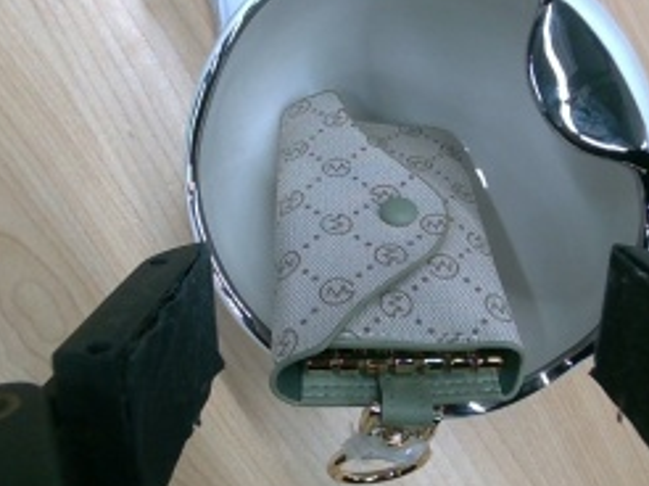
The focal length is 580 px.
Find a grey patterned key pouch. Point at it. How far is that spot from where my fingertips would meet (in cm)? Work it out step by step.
Where the fingertips would meet: pixel (403, 275), depth ~ 11.2 cm
Grey patterned key pouch: pixel (394, 334), depth ~ 13.7 cm
Ahead = object depth - fingertip depth = 13.7 - 11.2 = 2.5 cm
Right of the fingertips ~ 0.0 cm
Down from the fingertips ~ 1.5 cm
Distance = sqrt(ahead**2 + right**2 + down**2) = sqrt(2.5**2 + 0.0**2 + 1.5**2) = 2.9 cm
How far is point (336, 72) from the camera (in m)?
0.20
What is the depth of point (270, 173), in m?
0.19
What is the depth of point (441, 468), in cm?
23.7
